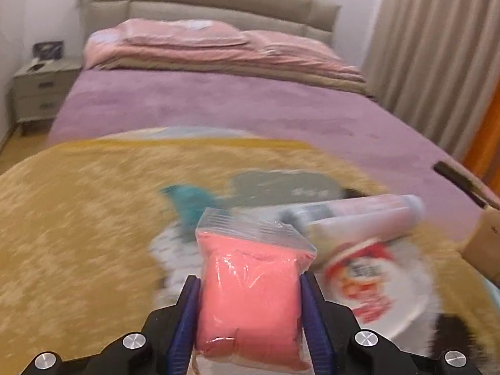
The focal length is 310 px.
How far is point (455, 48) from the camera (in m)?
1.59
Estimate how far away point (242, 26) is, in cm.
183.7
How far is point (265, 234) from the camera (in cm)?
14.0
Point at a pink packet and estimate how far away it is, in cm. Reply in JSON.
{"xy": [253, 260], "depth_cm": 11.8}
